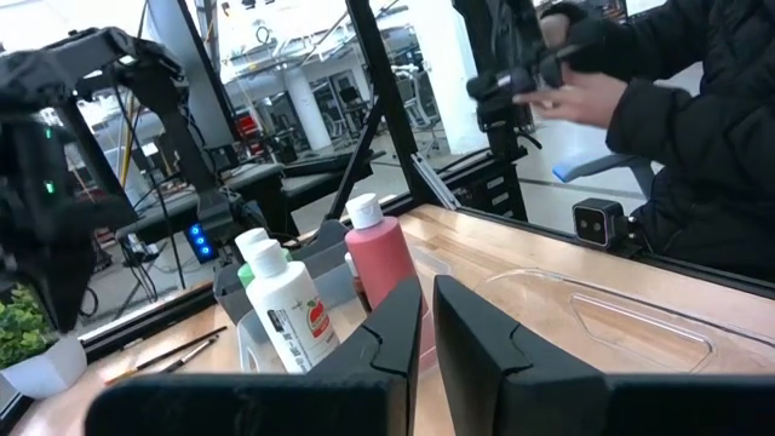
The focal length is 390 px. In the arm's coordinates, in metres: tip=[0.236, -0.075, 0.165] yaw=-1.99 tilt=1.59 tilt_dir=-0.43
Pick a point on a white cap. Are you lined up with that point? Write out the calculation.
White cap: at (365, 211)
Spot straight below the gripper: below the image
Error right in the image ≈ -0.050 m
Error up in the image ≈ 0.244 m
Image right, in the arm's axes = (cos(yaw), sin(yaw)) = (cos(-1.99), sin(-1.99)) = (-0.407, -0.913)
Image up, in the arm's axes = (-sin(yaw), cos(yaw)) = (0.913, -0.407)
Move = error right × image right + error up × image up = -0.050 × (-0.407, -0.913) + 0.244 × (0.913, -0.407) = (0.243, -0.054) m
New position = tip + move = (0.236, -0.075) + (0.243, -0.054) = (0.479, -0.129) m
Distance to move = √(0.243² + (-0.054)²) = 0.249 m
Lined up (within 0.02 m)? 0.249 ≥ 0.02, so no
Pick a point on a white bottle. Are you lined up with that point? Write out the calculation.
White bottle: at (283, 297)
Spot straight below the gripper: below the image
Error right in the image ≈ -0.127 m
Error up in the image ≈ 0.185 m
Image right, in the arm's axes = (cos(yaw), sin(yaw)) = (cos(-1.99), sin(-1.99)) = (-0.407, -0.913)
Image up, in the arm's axes = (-sin(yaw), cos(yaw)) = (0.913, -0.407)
Move = error right × image right + error up × image up = -0.127 × (-0.407, -0.913) + 0.185 × (0.913, -0.407) = (0.221, 0.041) m
New position = tip + move = (0.236, -0.075) + (0.221, 0.041) = (0.457, -0.034) m
Distance to move = √(0.221² + 0.041²) = 0.225 m
Lined up (within 0.02 m)? 0.225 ≥ 0.02, so no
